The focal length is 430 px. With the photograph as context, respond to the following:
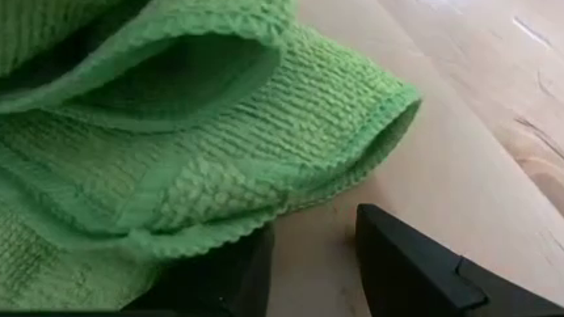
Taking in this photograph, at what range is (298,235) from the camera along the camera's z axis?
10.9cm

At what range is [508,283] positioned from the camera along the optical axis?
6.7 cm

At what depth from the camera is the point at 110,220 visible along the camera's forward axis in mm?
96

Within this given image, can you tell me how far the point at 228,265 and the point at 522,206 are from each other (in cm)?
8.5

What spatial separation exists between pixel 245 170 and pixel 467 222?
0.195ft

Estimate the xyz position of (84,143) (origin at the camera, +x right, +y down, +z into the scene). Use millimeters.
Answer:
(-49, -4, 105)

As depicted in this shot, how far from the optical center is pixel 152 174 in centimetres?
9.6

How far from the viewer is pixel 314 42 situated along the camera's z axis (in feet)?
0.34

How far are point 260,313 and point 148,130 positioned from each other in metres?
0.05

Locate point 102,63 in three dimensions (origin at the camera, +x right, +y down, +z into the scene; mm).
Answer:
(-35, -18, 82)

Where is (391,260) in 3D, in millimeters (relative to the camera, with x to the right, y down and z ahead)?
(21, 20, 84)

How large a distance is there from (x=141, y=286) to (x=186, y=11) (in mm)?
61

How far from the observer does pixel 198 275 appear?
6.8cm

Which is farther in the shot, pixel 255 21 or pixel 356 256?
pixel 356 256

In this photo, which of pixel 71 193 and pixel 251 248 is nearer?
pixel 251 248

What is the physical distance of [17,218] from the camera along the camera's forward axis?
0.346ft

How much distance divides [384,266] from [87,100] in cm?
8.1

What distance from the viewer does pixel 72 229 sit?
0.10m

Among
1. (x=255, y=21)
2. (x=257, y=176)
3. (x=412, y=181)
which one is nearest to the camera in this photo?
(x=255, y=21)

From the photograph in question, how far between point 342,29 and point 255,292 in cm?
9.4

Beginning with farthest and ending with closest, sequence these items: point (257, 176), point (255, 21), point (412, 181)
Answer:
1. point (412, 181)
2. point (257, 176)
3. point (255, 21)

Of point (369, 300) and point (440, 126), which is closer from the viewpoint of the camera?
point (369, 300)

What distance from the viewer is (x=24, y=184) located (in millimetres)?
104
